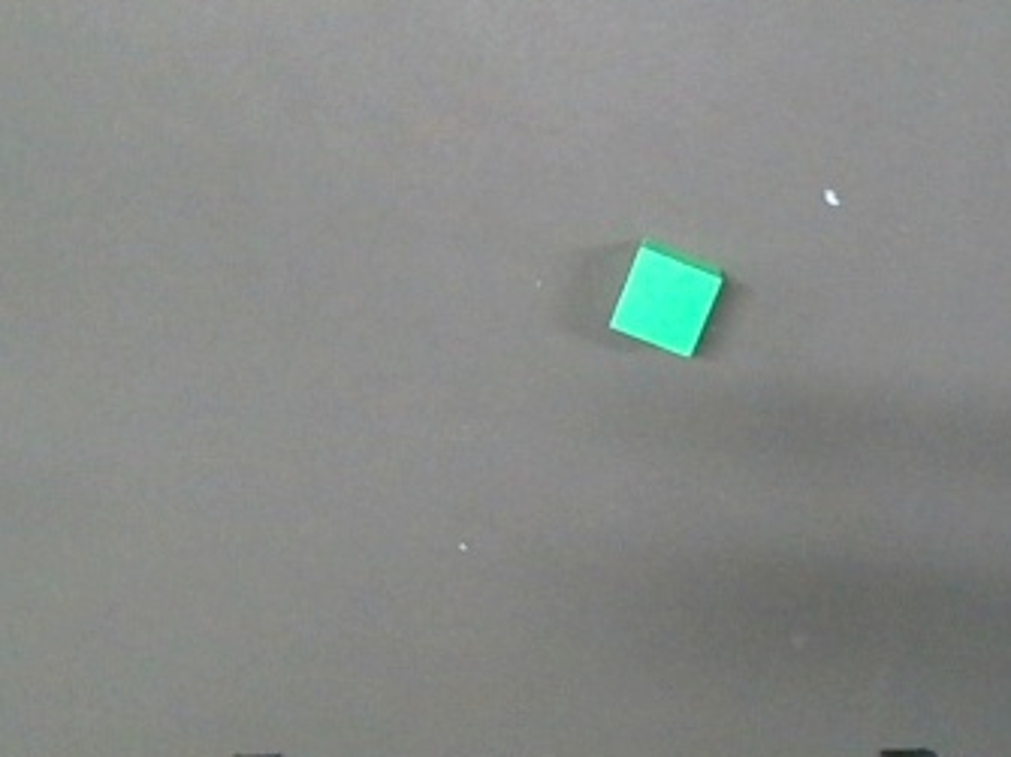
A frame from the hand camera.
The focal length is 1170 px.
[request] Looking at the green cube at pixel x=668, y=291, how wide is it?
[reply] 1.5 in
[request] How far does the camera sit from the green cube at pixel x=668, y=291?
[reply] It's roughly 19.0 in from the lens.
